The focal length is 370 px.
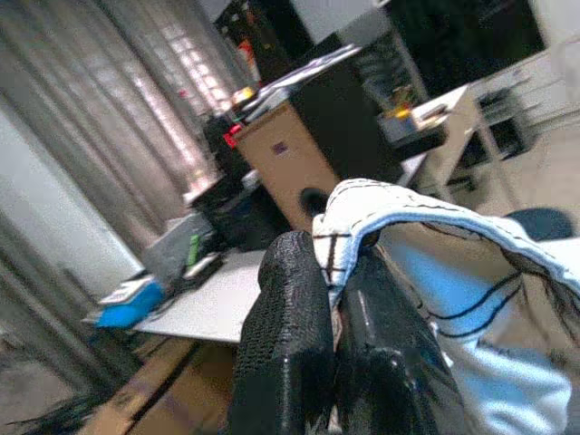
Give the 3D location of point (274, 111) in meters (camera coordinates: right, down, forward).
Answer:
(-0.040, -0.236, 0.817)

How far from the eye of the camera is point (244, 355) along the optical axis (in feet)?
0.199

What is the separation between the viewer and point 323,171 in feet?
2.780

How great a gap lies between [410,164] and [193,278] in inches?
29.14

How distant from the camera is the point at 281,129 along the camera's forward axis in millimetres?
841

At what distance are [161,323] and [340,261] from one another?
1134mm

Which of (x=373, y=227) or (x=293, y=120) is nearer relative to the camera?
(x=373, y=227)

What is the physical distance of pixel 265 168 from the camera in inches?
36.97

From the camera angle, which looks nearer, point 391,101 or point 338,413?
point 338,413

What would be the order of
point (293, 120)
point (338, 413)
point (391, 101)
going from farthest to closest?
1. point (391, 101)
2. point (293, 120)
3. point (338, 413)

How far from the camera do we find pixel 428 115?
123.9 cm

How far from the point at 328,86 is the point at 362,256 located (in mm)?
847

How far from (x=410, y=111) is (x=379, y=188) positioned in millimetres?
1142

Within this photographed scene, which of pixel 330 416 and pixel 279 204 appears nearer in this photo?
pixel 330 416

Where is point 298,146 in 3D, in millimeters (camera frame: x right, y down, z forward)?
(15, -164, 842)

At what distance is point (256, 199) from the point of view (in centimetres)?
102.5

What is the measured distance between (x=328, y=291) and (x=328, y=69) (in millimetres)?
865

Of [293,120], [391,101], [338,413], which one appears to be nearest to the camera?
[338,413]

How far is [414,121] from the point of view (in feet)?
3.714

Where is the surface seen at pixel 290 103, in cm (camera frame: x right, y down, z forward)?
(-0.4, -24.4, 78.6)

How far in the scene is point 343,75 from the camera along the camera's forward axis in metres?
0.896

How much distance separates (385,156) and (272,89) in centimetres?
33.5

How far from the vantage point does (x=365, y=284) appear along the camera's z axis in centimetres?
6.7
